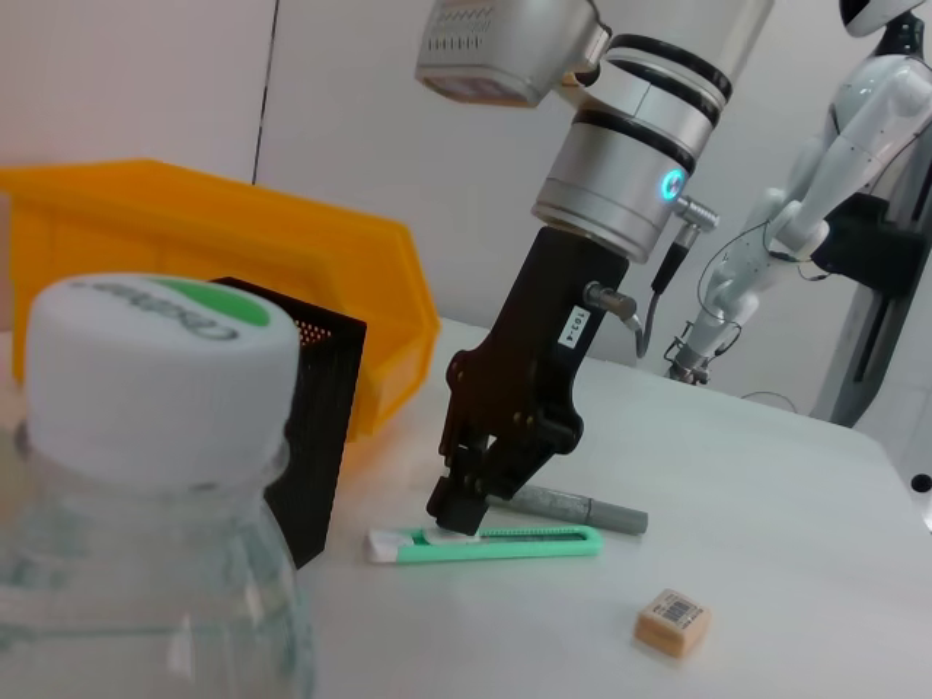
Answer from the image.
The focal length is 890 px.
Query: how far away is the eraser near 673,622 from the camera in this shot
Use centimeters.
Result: 37.9 centimeters
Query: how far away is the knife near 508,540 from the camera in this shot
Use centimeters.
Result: 42.8 centimeters
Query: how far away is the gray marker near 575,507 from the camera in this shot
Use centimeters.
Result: 47.4 centimeters
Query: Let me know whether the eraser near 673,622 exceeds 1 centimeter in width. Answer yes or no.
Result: yes
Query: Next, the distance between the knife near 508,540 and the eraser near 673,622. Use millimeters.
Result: 86 millimeters
